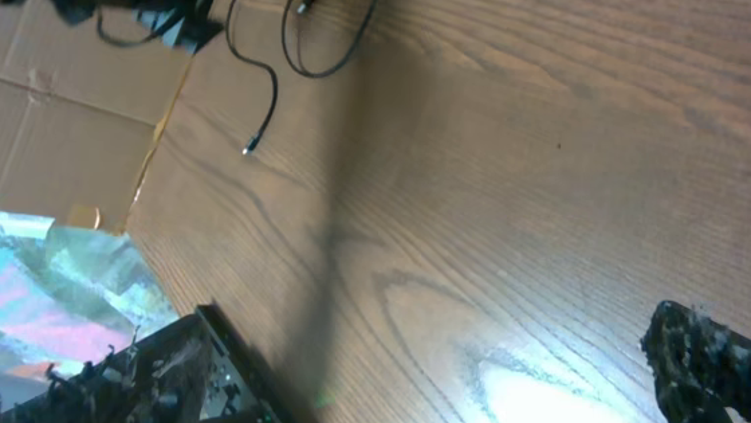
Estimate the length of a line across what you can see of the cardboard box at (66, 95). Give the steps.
Real size ≈ 31.7 cm
Endpoints: (20, 212), (94, 26)
Apparent size = √((94 - 20)² + (212 - 26)²) = 200 px
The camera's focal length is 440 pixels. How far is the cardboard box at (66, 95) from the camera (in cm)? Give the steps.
Distance = focal length × real size / apparent size = 440 × 31.7 / 200 = 69.7 cm
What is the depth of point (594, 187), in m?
0.31
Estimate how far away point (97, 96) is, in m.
0.69
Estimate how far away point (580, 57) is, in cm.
33.3
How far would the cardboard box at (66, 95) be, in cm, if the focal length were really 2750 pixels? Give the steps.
Distance = focal length × real size / apparent size = 2750 × 31.7 / 200 = 435.9 cm
